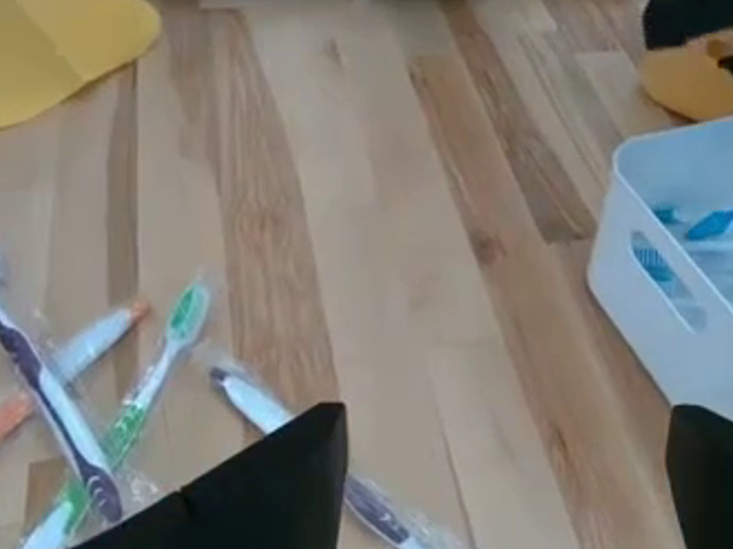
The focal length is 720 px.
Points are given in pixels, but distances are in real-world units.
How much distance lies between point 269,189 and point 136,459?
0.176 metres

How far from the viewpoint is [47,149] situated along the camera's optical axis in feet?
1.449

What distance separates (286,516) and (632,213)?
0.286 m

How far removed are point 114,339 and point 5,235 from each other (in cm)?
9.6

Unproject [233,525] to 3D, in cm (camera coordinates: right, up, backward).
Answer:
(-1.2, -2.4, -6.8)

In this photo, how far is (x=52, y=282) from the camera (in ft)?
1.240

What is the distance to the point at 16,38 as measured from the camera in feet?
1.486

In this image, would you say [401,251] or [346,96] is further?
[346,96]

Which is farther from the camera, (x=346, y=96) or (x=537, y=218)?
(x=346, y=96)

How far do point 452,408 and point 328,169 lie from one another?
0.176 m

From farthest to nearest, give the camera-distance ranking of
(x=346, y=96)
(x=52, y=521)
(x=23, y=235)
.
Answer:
(x=346, y=96) > (x=23, y=235) > (x=52, y=521)

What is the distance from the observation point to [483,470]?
317 millimetres

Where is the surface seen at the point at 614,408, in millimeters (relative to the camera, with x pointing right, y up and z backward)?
(122, -66, -340)

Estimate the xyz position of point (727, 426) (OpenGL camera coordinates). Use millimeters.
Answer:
(48, -20, -90)

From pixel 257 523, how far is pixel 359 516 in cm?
24.3

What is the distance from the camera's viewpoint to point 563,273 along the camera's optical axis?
39.6 centimetres

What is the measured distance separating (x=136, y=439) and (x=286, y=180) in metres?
0.178

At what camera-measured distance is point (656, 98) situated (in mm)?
500

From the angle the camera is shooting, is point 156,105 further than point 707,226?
Yes

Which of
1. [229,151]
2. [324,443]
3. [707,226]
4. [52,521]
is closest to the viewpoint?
[324,443]

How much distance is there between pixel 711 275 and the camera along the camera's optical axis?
0.360 m

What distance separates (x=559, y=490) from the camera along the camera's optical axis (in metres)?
0.312

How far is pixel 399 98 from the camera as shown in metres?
0.492
